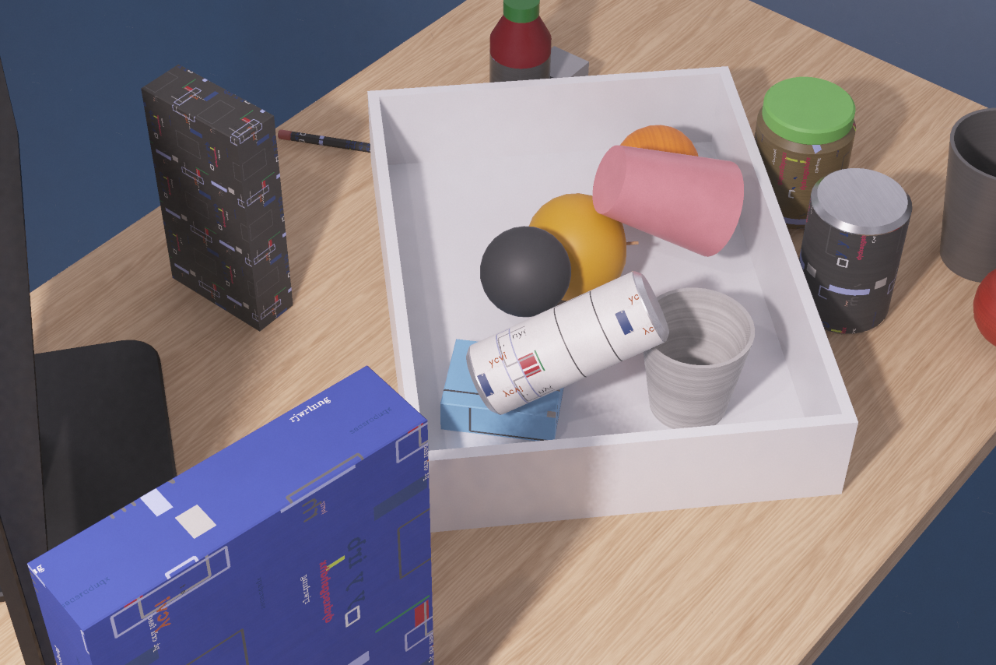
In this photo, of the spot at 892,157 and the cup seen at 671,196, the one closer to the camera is the cup seen at 671,196.
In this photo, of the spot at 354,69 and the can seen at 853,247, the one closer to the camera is the can seen at 853,247.
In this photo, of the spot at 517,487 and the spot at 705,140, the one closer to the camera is the spot at 517,487.
